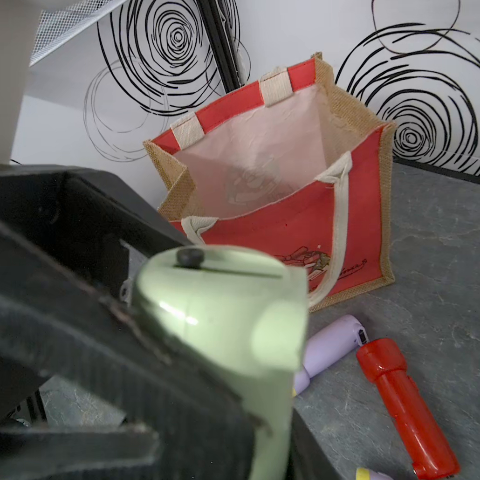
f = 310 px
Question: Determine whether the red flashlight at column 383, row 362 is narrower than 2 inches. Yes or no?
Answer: yes

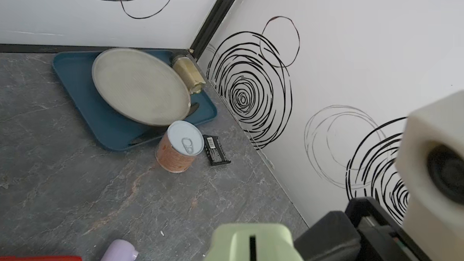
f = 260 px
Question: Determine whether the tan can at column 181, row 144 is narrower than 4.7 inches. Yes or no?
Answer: yes

